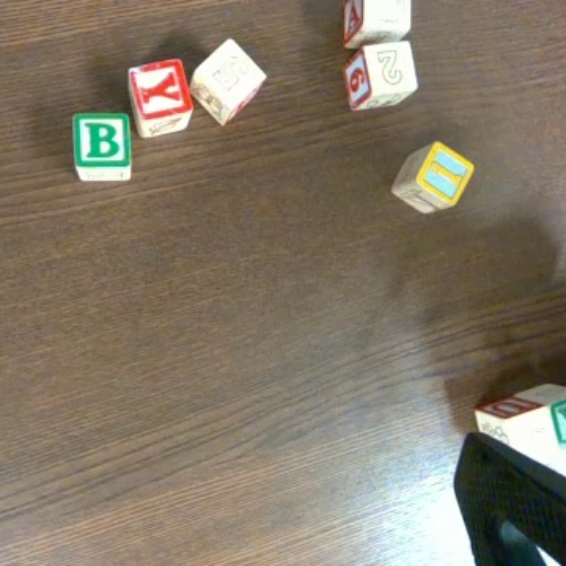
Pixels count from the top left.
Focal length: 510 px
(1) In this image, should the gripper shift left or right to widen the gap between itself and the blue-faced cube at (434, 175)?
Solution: left
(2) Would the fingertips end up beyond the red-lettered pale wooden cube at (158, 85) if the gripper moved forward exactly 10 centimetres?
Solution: no
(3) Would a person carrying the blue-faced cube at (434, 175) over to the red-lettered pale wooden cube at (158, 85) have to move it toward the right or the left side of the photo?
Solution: left
